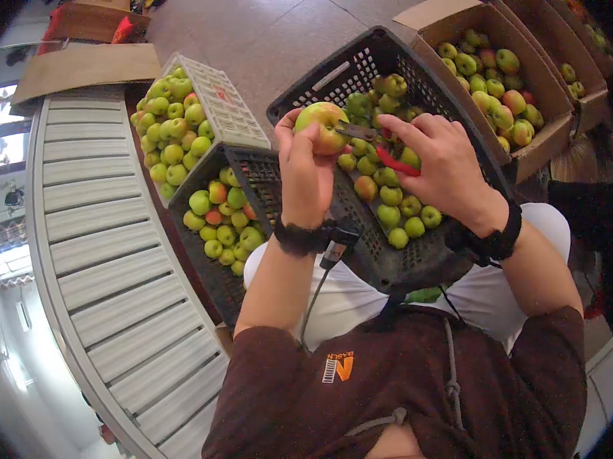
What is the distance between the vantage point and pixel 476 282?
34.5cm

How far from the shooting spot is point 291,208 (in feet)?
0.840

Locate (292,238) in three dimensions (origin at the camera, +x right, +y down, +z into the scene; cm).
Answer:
(-1.7, 1.0, 27.7)

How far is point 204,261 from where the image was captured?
30.18 inches

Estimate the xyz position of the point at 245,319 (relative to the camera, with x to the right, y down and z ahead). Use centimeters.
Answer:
(-9.0, 13.3, 32.0)

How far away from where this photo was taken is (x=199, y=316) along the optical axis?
34.34 inches

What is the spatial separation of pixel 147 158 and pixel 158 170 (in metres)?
0.120

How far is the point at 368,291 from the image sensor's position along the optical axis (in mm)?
431

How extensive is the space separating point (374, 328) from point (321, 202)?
8.66 inches

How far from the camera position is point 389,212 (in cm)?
65.4

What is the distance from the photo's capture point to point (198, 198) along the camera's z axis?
705 millimetres

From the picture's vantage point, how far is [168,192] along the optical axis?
729 millimetres

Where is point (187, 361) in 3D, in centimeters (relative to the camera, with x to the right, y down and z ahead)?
(-43.4, 48.1, 68.4)

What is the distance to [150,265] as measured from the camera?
79.0 centimetres

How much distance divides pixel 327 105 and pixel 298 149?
0.069 metres
